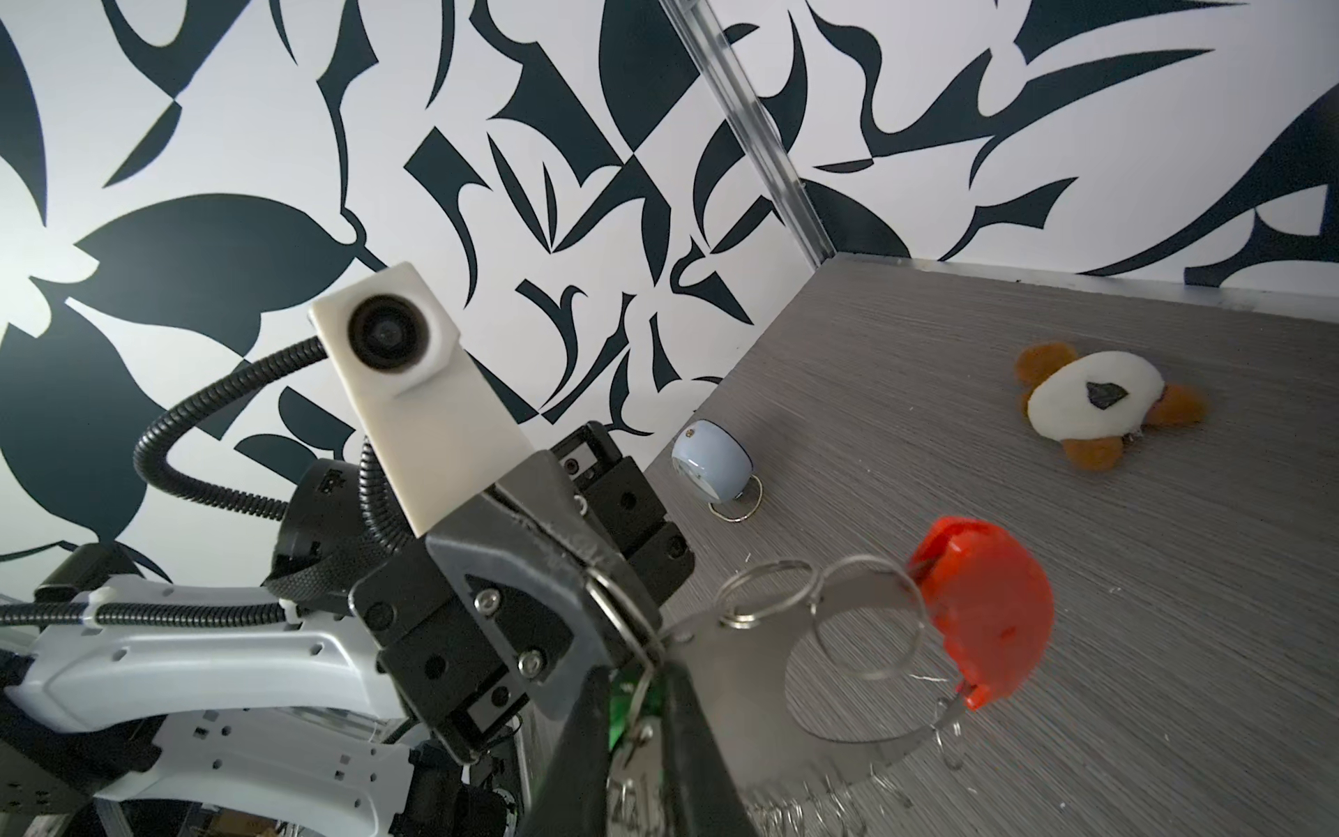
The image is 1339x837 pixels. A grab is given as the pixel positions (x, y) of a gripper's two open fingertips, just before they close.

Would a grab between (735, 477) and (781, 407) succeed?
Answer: No

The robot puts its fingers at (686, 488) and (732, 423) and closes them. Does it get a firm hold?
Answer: Yes

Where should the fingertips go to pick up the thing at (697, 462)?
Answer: [[683, 483], [734, 427]]

